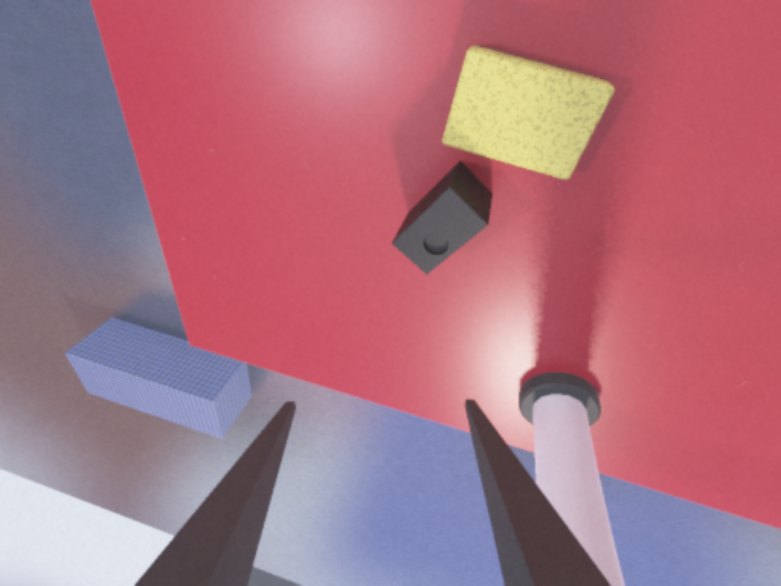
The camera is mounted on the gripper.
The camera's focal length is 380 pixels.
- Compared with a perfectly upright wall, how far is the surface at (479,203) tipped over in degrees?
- 1°
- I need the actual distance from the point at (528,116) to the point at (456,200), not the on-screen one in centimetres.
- 7.6 cm
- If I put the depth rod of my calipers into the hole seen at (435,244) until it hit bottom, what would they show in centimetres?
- 0.5 cm
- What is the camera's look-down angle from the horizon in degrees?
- 51°
